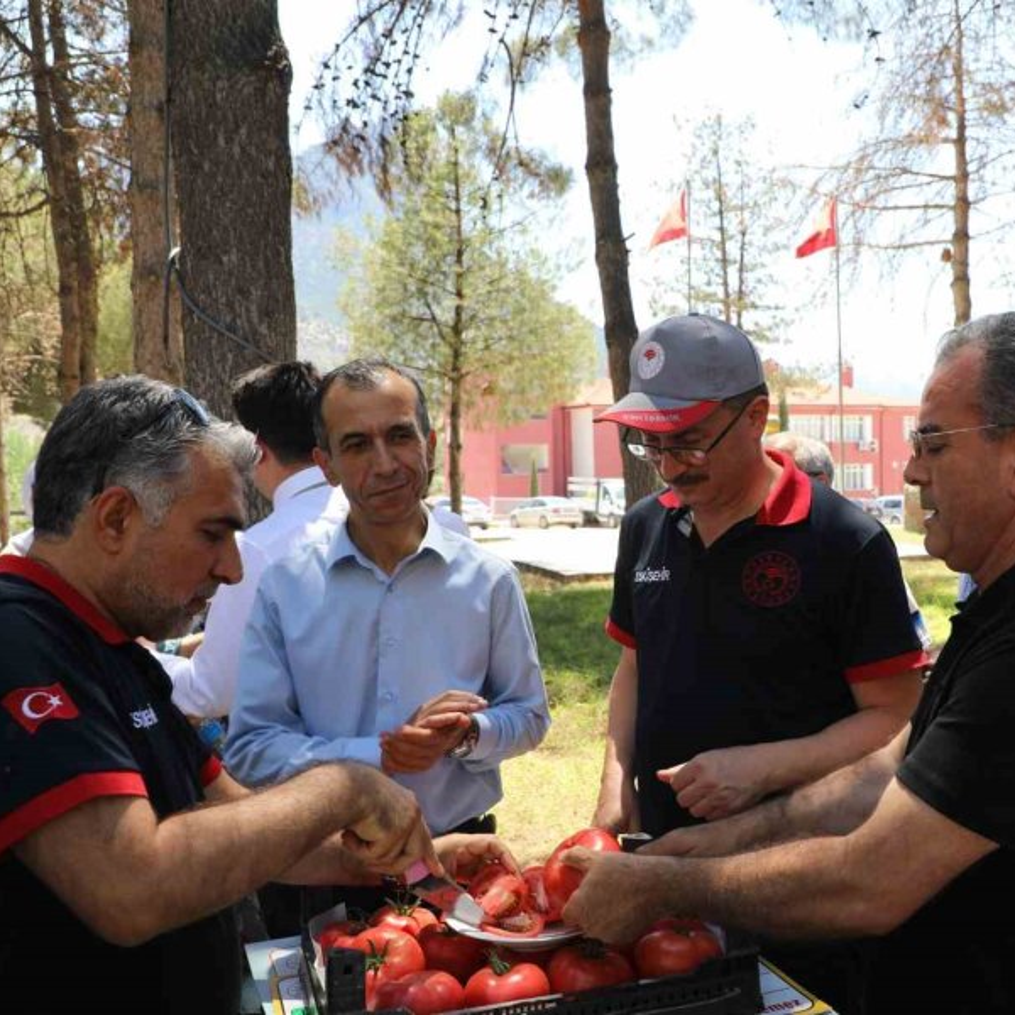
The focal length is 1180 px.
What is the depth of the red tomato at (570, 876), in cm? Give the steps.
Edge pixels: (616, 834), (548, 905)
Real span ≈ 18.1 cm
Apparent span = √((616 − 548)² + (905 − 834)²) = 98 px
Distance = focal length × real span / apparent span = 1180 × 18.1 / 98 = 217.9 cm
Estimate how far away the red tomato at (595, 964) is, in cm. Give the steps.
Edge pixels: (547, 973), (628, 957)
Real span ≈ 13.7 cm
Apparent span = √((628 − 547)² + (973 − 957)²) = 83 px
Distance = focal length × real span / apparent span = 1180 × 13.7 / 83 = 194.8 cm
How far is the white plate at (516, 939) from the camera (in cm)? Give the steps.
Edge pixels: (443, 923), (578, 934)
Real span ≈ 23.1 cm
Apparent span = √((578 − 443)² + (934 − 923)²) = 135 px
Distance = focal length × real span / apparent span = 1180 × 23.1 / 135 = 201.9 cm
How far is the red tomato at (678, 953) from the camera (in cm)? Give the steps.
Edge pixels: (632, 955), (722, 941)
Real span ≈ 15.3 cm
Apparent span = √((722 − 632)² + (955 − 941)²) = 91 px
Distance = focal length × real span / apparent span = 1180 × 15.3 / 91 = 198.4 cm
